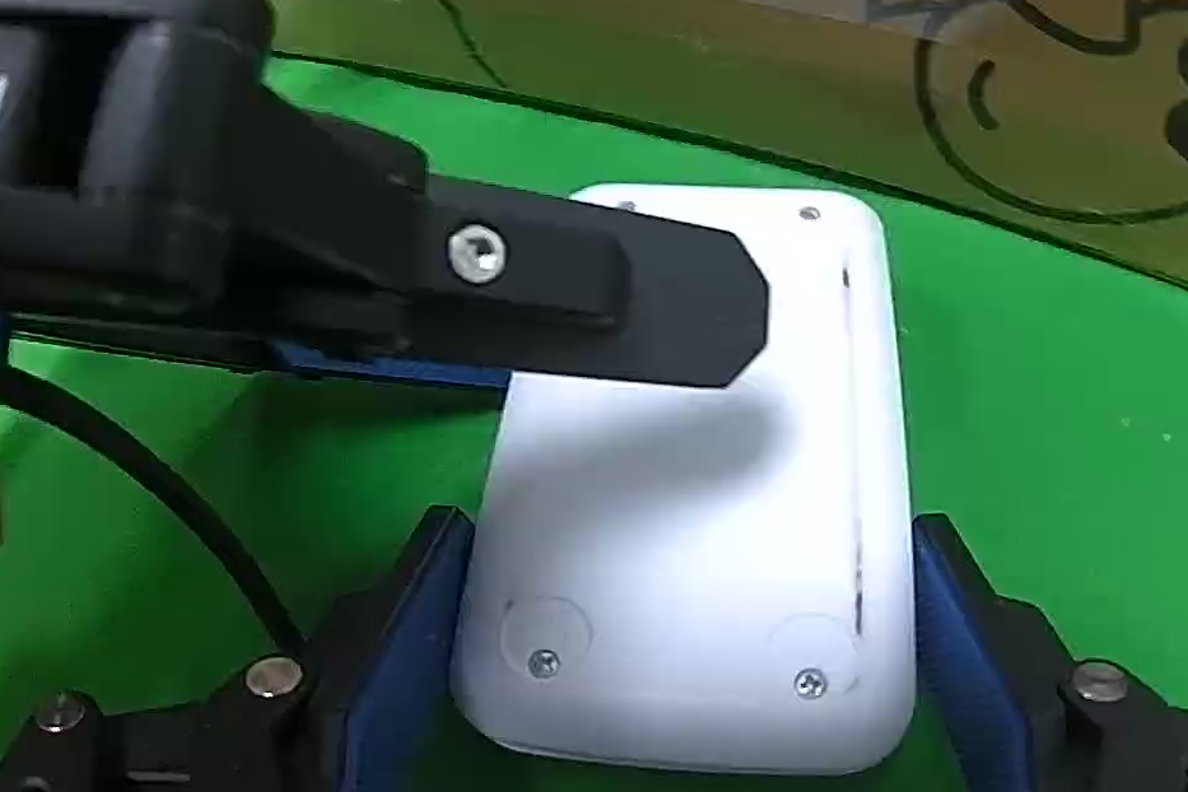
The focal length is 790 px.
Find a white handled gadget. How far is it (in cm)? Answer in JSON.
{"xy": [689, 585], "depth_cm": 10.8}
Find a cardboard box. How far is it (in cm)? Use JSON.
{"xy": [1113, 9], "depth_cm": 11.8}
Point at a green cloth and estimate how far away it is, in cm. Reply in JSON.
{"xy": [1156, 464], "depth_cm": 13.0}
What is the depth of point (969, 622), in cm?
9.1
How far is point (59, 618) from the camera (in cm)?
11.4
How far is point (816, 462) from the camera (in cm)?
11.7
